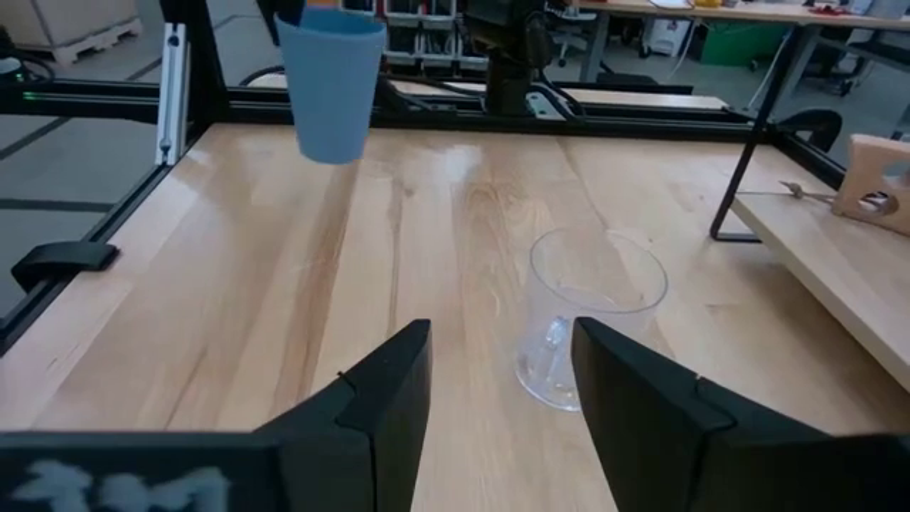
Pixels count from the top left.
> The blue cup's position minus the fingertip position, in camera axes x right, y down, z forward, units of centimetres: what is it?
(-10.1, -17.0, 21.9)
